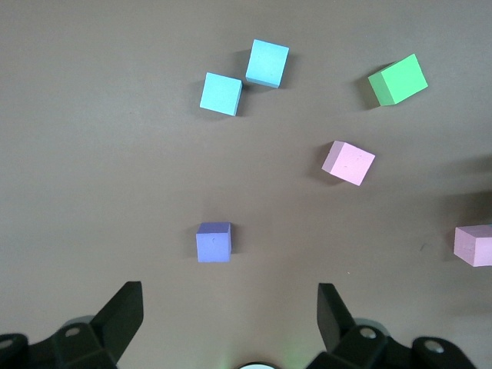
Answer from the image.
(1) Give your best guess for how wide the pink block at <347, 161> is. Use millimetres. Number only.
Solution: 76
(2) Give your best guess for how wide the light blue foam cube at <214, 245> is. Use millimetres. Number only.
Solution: 64
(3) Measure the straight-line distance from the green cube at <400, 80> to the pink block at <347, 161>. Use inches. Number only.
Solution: 6.2
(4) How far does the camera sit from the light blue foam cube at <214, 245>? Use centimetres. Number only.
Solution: 56.6
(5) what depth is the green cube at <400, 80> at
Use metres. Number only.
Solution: 0.492
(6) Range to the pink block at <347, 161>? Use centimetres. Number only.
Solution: 52.2
